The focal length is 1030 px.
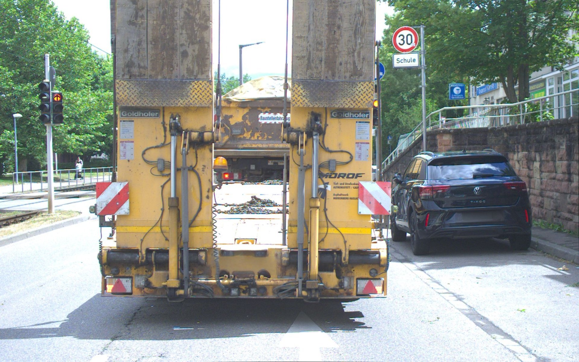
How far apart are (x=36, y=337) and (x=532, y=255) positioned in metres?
8.69

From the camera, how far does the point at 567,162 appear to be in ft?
56.5

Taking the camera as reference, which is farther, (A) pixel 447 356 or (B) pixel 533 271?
(B) pixel 533 271

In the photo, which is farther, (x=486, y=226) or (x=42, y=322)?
(x=486, y=226)

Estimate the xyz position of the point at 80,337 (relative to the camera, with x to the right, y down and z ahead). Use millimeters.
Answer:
(-1755, 1342, 8740)

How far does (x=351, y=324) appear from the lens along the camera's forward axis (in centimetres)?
951

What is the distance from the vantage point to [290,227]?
9994mm

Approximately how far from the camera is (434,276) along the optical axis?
523 inches

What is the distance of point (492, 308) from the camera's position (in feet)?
34.0

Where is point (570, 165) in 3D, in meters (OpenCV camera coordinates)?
(4.65, -0.19, 17.01)

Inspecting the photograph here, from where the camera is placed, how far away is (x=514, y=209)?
15.1 m

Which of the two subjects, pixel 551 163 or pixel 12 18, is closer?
pixel 551 163

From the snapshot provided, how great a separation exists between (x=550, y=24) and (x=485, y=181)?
11060mm

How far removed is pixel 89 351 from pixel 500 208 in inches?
330

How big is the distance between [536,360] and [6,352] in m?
4.09

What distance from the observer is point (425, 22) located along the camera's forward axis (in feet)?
93.1

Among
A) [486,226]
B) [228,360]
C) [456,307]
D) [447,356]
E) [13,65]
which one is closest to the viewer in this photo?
[228,360]

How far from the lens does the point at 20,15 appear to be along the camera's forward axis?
215 ft

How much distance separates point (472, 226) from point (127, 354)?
25.6 ft

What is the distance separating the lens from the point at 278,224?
10465 mm

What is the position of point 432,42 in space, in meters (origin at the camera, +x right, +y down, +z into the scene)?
(3.91, -3.62, 27.86)

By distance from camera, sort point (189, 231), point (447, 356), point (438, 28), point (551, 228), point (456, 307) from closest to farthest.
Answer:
point (447, 356) < point (189, 231) < point (456, 307) < point (551, 228) < point (438, 28)

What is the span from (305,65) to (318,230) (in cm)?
141
